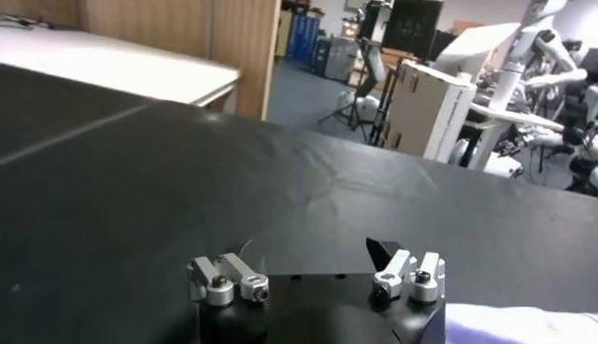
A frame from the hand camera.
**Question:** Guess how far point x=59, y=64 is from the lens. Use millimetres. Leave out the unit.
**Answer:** 714

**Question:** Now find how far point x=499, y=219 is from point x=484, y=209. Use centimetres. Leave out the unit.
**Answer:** 2.4

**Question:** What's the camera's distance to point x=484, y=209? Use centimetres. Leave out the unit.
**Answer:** 45.2

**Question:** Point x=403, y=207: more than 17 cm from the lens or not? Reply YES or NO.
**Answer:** YES.

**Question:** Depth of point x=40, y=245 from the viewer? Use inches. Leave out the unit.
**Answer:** 9.5

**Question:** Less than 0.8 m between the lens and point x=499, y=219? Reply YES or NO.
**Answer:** YES.

